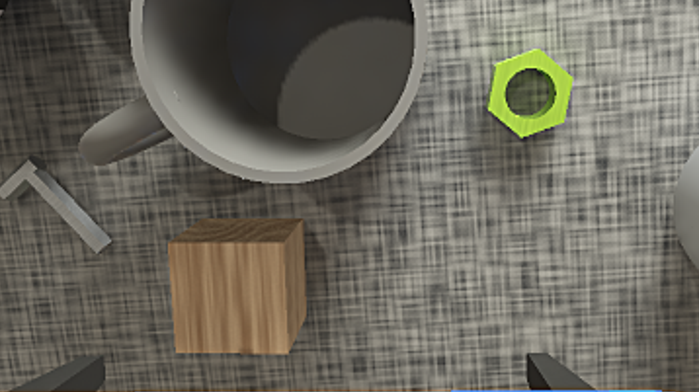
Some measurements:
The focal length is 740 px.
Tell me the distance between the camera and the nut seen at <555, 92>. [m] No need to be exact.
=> approx. 0.24 metres
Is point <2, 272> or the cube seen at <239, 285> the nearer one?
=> the cube seen at <239, 285>
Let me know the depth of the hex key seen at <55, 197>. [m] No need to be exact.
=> approx. 0.27 metres
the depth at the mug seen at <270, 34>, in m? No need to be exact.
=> approx. 0.26 metres
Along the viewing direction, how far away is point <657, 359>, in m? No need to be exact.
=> approx. 0.27 metres
